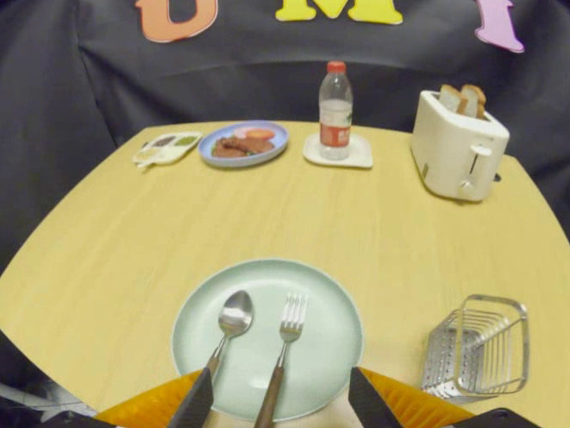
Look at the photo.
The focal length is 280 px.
(1) The fork at (x=280, y=370) is how far from the camera (centimeters)? Leave out the unit.
Solution: 22.2
(2) Which is nearest the camera out of the point at (x=140, y=160) and the point at (x=299, y=246)?
Solution: point at (x=299, y=246)
(3) Using depth, how far is the fork at (x=280, y=370) from the point at (x=140, y=160) (centimeters)? Leave out the unit.
Solution: 60.2
(4) For the point at (x=285, y=150) and the point at (x=513, y=261), whose distance to the camera is larger?
Solution: point at (x=285, y=150)
(5) Which one's further back, the point at (x=112, y=379) or the point at (x=120, y=298)?
Solution: point at (x=120, y=298)
